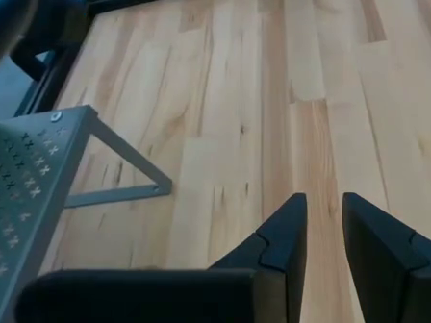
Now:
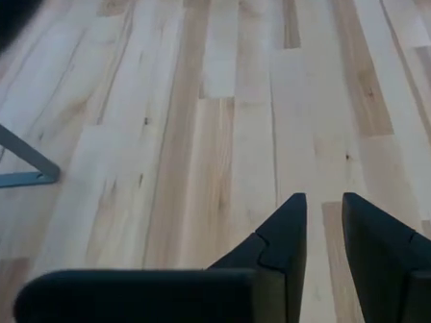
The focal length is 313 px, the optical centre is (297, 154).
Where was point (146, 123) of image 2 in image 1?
[243, 131]
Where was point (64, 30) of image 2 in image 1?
[153, 48]
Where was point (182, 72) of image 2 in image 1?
[268, 78]
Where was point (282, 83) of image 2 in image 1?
[372, 79]
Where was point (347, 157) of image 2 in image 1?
out of view
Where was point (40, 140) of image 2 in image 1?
[150, 156]
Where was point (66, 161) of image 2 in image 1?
[176, 173]
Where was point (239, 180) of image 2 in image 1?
[344, 184]
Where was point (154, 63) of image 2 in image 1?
[240, 72]
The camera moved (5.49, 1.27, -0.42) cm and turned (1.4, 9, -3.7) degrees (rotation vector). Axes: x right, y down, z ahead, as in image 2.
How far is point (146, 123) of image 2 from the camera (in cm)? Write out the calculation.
Match in image 1: (243, 131)
Lens distortion: small
Corrected for the turn = (243, 131) rotated by (-1.4, -9, 3.7) degrees = (192, 133)
Disparity in x = 192 − 146 = 46 px
Pixels from centre = 192 − 297 = -105 px
Depth = (focal length × move right − pixels from centre × move ahead) ÷ disparity = (313 × 5.49 − (-105) × (-0.42)) ÷ 46 = (1718.37 − 44.1) ÷ 46 = 1674.27 ÷ 46 = 36.4 cm
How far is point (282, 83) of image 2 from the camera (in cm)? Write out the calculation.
Match in image 1: (372, 79)
Lens distortion: small
Corrected for the turn = (372, 79) rotated by (-1.4, -9, 3.7) degrees = (326, 92)
Disparity in x = 326 − 282 = 44 px
Pixels from centre = 326 − 297 = 29 px
Depth = (focal length × move right − pixels from centre × move ahead) ÷ disparity = (313 × 5.49 − 29 × (-0.42)) ÷ 44 = (1718.37 − (-12.18)) ÷ 44 = 1730.55 ÷ 44 = 39.3 cm
